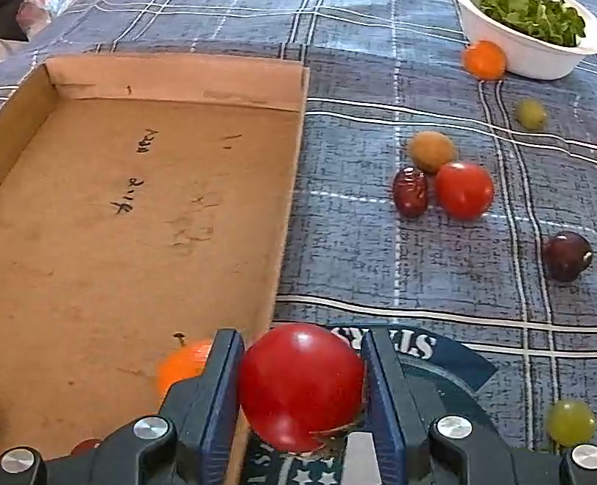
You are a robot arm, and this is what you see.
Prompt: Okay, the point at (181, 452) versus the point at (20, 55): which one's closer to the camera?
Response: The point at (181, 452)

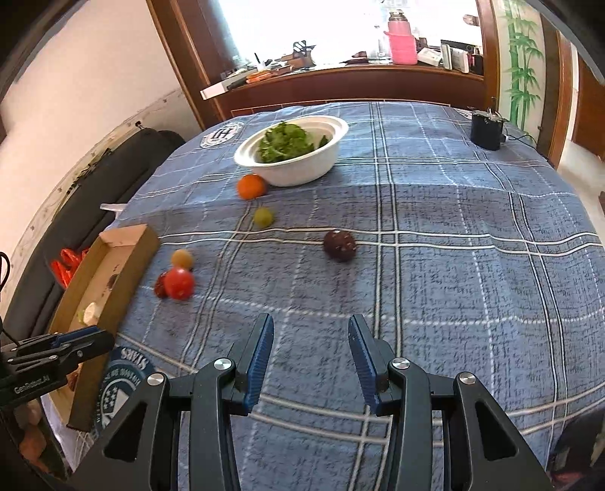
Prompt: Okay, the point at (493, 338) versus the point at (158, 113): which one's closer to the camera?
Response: The point at (493, 338)

